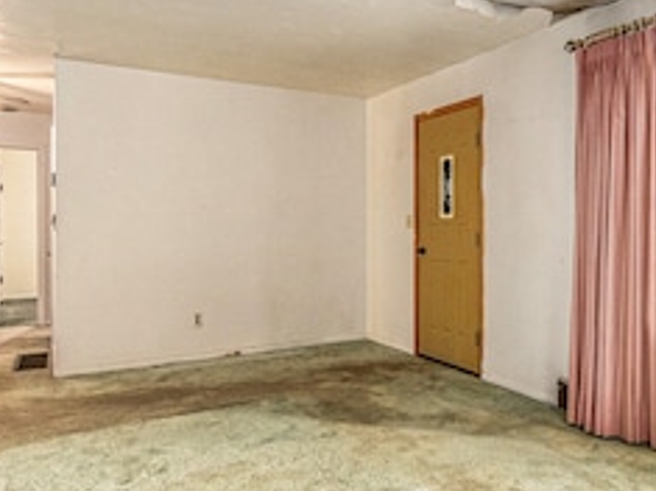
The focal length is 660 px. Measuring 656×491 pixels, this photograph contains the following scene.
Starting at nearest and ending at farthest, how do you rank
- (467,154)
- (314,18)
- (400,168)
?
(314,18) → (467,154) → (400,168)

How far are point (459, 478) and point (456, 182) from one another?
2.69m

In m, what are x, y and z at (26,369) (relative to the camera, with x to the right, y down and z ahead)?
(-2.17, 0.95, 5.91)

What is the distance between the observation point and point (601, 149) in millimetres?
3326

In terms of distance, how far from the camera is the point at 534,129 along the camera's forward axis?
13.5 feet

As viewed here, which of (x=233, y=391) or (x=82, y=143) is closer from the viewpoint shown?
(x=233, y=391)

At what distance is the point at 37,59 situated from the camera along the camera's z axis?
5.66m

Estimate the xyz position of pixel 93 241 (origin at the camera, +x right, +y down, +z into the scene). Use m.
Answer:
(-1.67, -0.05, 5.73)

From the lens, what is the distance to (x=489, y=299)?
4631 millimetres

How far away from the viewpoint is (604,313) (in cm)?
326

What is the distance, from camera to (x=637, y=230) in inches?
120

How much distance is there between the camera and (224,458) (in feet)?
11.3

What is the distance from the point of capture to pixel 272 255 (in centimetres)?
626

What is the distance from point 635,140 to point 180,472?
8.84ft

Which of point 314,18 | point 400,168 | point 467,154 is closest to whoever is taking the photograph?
point 314,18

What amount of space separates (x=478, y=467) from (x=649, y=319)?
1.10 meters

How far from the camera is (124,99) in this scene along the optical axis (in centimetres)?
576

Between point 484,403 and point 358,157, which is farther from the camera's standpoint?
point 358,157

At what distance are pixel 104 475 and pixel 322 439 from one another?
99 cm

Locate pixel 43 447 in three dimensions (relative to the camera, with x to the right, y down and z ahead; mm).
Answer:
(-1335, 1015, 3845)

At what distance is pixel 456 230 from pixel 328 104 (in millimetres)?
1994

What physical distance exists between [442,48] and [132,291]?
3.15 metres

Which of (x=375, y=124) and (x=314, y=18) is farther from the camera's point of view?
(x=375, y=124)
